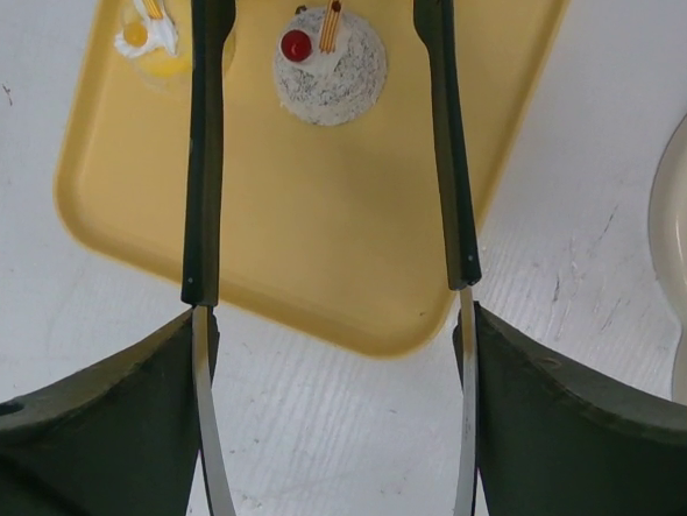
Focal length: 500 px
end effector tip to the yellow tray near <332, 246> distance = 11.9 cm
